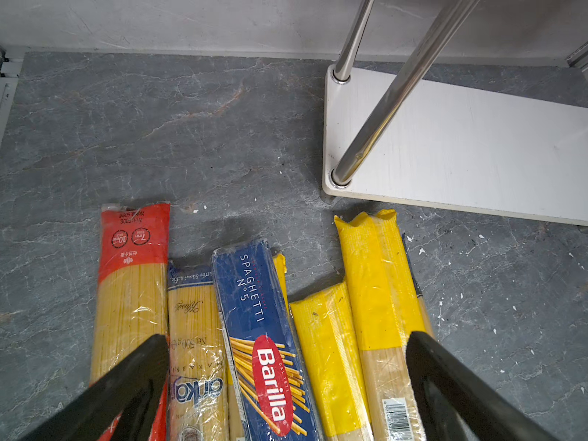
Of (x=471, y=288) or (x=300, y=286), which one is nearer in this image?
(x=300, y=286)

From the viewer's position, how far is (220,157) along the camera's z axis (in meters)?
0.378

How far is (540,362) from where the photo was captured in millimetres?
367

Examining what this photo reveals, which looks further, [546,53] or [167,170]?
[546,53]

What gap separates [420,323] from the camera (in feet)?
1.001

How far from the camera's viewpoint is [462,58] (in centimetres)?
53.3

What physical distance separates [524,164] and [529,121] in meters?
0.082

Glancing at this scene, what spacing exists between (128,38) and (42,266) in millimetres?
362

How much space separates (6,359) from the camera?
279mm

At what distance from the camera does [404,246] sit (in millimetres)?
362

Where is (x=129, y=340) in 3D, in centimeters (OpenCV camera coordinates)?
(-18.0, 12.2, 27.2)

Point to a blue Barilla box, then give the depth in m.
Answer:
[264, 344], 0.259 m

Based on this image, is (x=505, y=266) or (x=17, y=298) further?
(x=505, y=266)

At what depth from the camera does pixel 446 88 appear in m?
0.393

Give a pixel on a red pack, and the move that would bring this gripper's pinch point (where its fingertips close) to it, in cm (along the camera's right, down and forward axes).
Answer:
(133, 275), offset (-18.5, 1.2, 19.1)

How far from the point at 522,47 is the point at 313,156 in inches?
21.78

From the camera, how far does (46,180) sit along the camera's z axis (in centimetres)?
33.3

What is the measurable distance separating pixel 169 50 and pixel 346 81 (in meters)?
0.312

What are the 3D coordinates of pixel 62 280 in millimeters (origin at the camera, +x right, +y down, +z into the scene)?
(-290, 70, 306)
